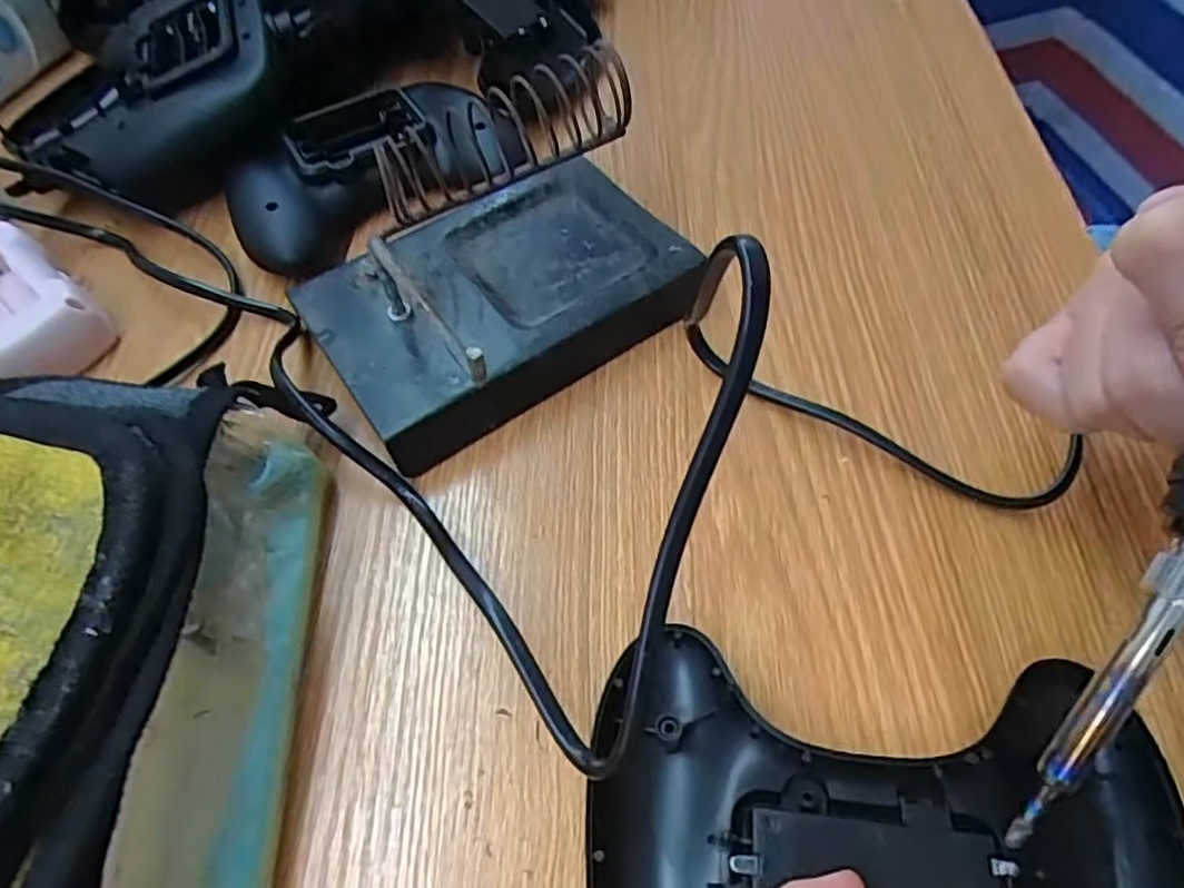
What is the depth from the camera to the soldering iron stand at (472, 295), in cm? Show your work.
Opposite edges: (352, 398), (657, 217)
Real size parallel to the image plane ≈ 12.2 cm
Apparent size = √((657 − 352)² + (398 − 217)²) = 355 px
Focal length ≈ 730 px
Distance = focal length × real size / apparent size = 730 × 12.2 / 355 = 25.1 cm
